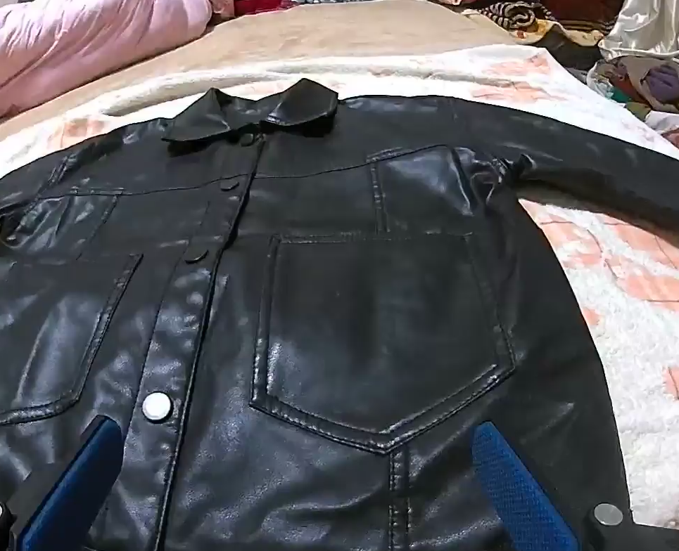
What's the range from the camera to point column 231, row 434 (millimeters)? ~179mm
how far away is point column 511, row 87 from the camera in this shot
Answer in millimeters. ~569mm
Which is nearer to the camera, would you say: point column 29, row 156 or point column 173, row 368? point column 173, row 368
